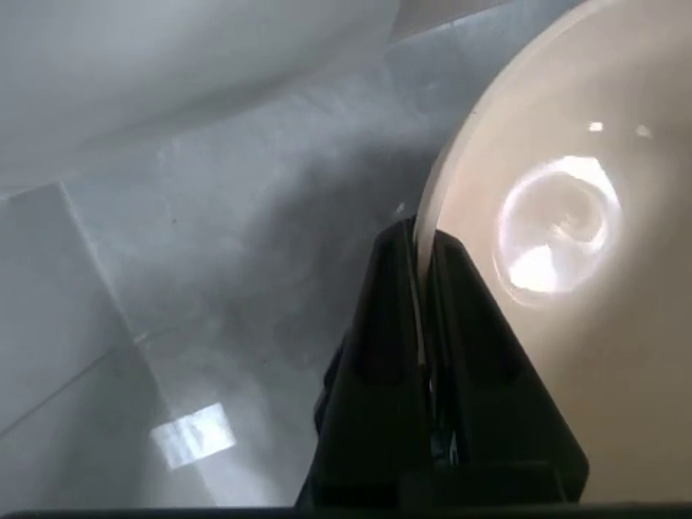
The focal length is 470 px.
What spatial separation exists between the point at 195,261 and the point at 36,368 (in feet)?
0.70

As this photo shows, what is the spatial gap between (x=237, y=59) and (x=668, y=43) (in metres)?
0.30

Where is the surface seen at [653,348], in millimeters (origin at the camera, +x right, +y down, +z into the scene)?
(109, 32, 156)

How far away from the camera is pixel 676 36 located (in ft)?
0.40

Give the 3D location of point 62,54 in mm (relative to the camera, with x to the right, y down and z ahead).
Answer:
(-152, -111, 266)

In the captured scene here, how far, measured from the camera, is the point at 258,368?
67.4 centimetres

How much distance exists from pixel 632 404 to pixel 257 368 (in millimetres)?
579

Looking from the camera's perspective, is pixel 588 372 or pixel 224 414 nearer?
pixel 588 372

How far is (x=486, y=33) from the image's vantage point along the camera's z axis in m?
0.60

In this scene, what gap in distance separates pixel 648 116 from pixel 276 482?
0.72 metres

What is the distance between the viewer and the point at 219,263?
0.64 meters

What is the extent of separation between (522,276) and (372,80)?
50.0 centimetres

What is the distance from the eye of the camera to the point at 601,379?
0.15 meters

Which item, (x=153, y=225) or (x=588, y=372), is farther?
(x=153, y=225)

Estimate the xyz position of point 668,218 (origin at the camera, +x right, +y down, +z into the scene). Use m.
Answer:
(0.115, -0.015, 0.158)

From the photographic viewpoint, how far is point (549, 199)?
0.521 ft

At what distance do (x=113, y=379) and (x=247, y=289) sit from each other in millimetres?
193

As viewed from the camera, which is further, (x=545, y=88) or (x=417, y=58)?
(x=417, y=58)

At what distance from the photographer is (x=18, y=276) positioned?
1.669 feet

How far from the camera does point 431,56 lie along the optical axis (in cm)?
60.0

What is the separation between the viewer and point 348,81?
0.60 metres
